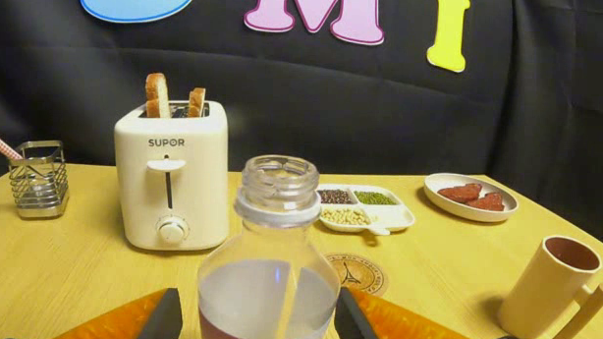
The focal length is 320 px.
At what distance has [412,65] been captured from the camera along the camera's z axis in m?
0.81

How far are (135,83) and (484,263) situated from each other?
72.8 cm

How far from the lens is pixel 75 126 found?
1.827ft

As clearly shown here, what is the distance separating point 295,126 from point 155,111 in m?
0.43

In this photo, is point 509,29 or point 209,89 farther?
point 509,29

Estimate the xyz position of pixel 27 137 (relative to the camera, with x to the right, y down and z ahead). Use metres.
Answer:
(-0.600, -0.080, 0.519)

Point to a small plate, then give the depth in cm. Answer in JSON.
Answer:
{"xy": [470, 197], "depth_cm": 59.3}

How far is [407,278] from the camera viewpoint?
0.34 metres

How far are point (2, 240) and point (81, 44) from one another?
48.1cm

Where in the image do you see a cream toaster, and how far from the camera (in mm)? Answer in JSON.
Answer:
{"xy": [171, 174], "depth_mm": 296}

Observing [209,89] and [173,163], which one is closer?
[173,163]

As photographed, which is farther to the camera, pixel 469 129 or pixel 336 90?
pixel 469 129

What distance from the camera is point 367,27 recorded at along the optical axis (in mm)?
724

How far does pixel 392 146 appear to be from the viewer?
0.87m

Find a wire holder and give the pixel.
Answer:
(37, 179)

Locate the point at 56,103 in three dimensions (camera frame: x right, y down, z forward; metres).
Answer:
(-0.513, -0.160, 0.523)

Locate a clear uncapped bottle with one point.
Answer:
[267,287]

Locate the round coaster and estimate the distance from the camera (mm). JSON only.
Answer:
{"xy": [360, 274], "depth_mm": 338}

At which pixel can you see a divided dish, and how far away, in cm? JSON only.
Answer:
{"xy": [365, 208], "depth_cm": 50.2}

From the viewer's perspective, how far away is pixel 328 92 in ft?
2.44

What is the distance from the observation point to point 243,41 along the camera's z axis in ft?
2.08

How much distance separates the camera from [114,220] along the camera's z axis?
381 mm

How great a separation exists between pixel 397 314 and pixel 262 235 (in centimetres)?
7.0
